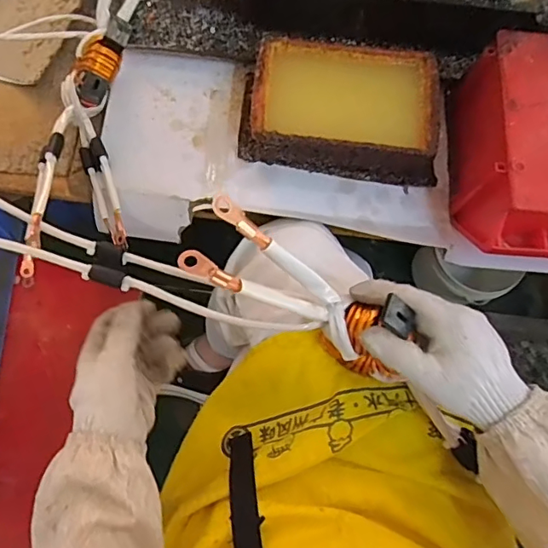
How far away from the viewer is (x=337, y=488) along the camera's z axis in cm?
46.5

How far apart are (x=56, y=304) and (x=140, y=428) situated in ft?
0.829

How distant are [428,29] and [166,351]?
49.7 cm

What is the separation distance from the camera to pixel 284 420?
0.504m

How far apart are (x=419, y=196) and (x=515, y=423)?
28.9cm

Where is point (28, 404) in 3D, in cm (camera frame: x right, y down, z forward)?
(-28.3, 15.0, 58.0)

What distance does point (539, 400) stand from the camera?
16.02 inches

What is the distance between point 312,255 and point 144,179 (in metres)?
0.218

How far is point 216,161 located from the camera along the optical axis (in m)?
0.595

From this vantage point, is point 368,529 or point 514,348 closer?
point 368,529

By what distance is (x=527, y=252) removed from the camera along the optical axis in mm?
522

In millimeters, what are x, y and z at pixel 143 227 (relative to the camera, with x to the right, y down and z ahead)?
(-154, -54, 593)

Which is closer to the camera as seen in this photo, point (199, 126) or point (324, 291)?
point (324, 291)

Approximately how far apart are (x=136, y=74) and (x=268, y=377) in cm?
39.9

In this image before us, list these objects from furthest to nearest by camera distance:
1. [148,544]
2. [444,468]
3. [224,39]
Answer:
[224,39] → [444,468] → [148,544]

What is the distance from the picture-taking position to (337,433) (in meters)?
0.469

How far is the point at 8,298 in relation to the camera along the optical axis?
0.603 metres

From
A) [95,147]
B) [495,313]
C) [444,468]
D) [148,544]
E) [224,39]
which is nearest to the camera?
[148,544]

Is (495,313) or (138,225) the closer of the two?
(138,225)

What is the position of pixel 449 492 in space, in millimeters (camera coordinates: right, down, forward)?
(152, 190, 474)

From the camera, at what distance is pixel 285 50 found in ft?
1.908

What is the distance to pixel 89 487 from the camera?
1.245 ft

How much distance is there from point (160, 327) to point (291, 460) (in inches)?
6.49
